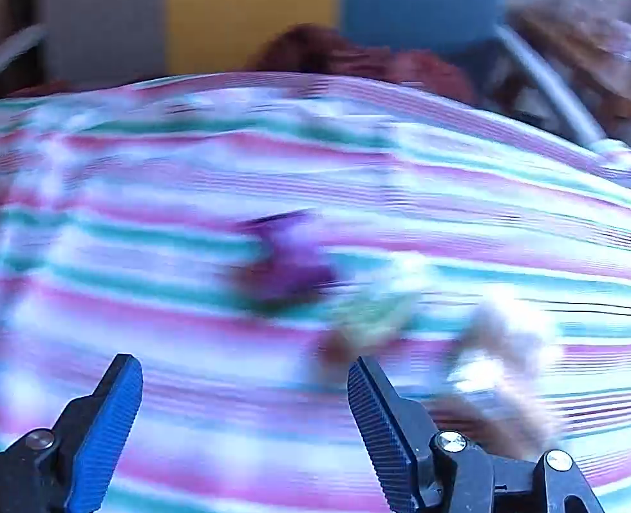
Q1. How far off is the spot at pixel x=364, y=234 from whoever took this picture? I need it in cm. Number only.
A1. 29.8

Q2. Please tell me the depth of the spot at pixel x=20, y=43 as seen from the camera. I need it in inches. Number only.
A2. 26.2

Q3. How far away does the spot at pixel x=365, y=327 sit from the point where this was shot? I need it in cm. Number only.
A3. 21.7

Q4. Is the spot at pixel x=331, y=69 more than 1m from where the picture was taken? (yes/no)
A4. no

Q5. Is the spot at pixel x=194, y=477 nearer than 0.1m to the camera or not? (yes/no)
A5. no

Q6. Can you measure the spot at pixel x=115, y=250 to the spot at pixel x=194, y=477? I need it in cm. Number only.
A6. 16.9

